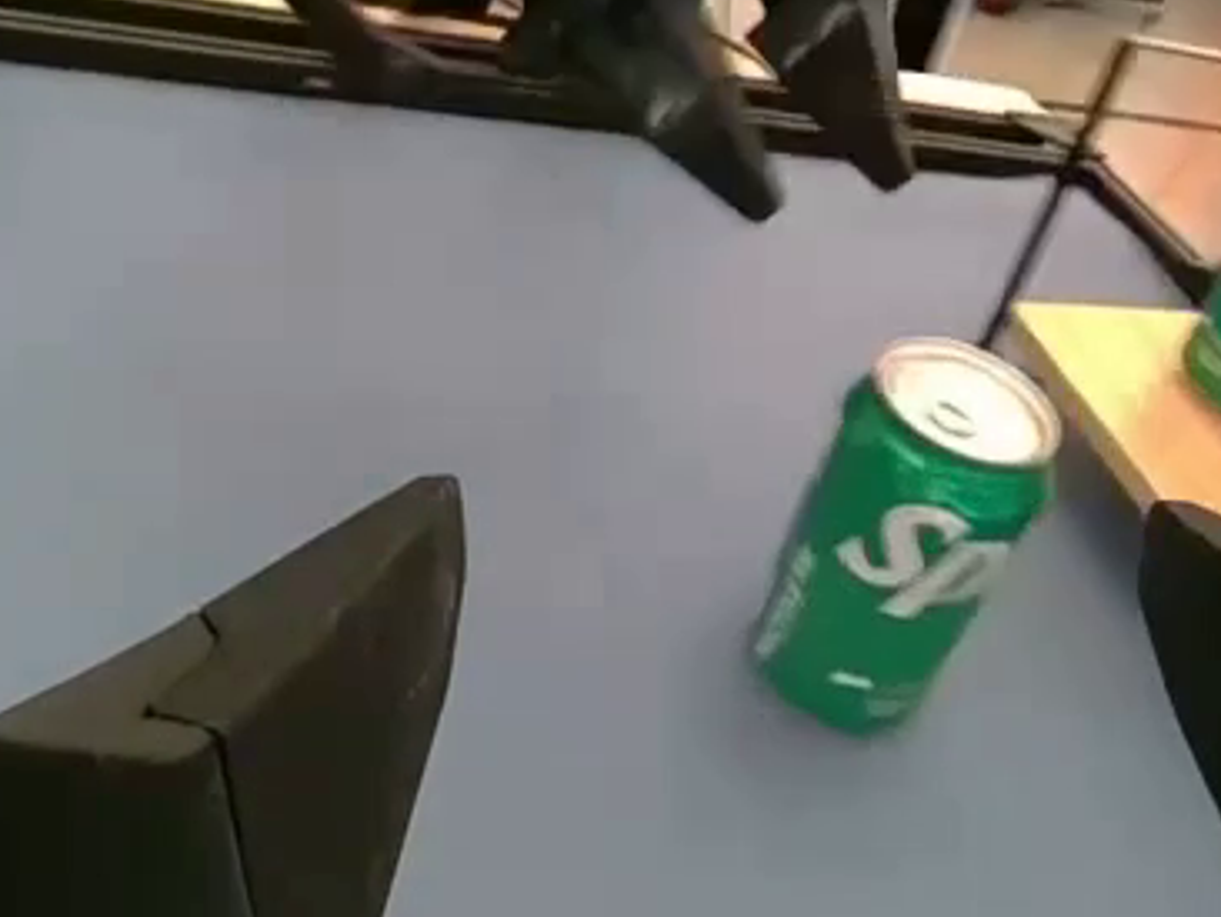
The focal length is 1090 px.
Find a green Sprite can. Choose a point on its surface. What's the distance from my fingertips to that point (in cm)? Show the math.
Where the fingertips would meet: at (832, 543), depth ≈ 10.9 cm
Green Sprite can: at (929, 491), depth ≈ 29.2 cm
Forward = object depth − fingertip depth = 29.2 − 10.9 = 18.3 cm
Right of the fingertips ≈ 4.4 cm
Down from the fingertips ≈ 1.7 cm
Straight-line distance = √(forward² + right² + down²) = √(18.3² + 4.4² + 1.7²) = 18.9 cm
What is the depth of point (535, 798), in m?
0.302
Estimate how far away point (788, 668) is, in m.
0.347
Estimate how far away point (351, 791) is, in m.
0.079
